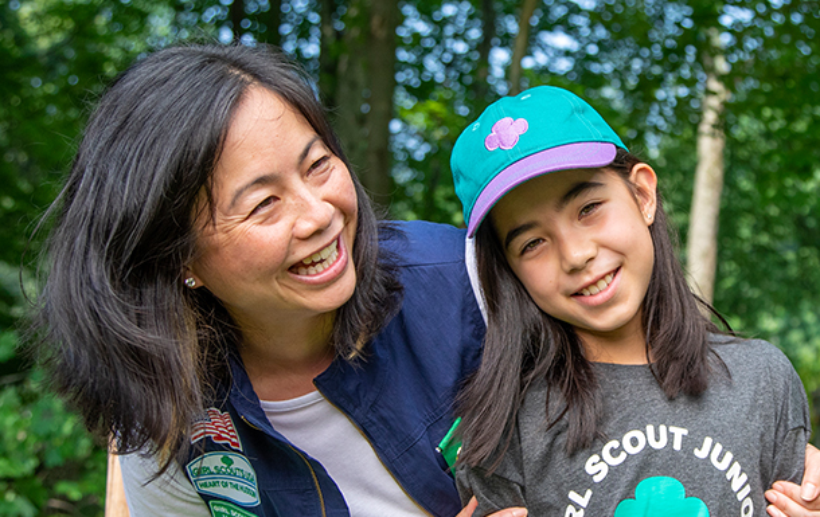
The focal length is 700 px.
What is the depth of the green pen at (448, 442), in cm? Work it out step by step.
Edges: (459, 417), (445, 463)
True size across the view ≈ 12.6 cm
Size in the image = √((459 - 445)² + (463 - 417)²) = 48 px
Depth = focal length · true size / size in the image = 700 · 12.6 / 48 = 183.8 cm
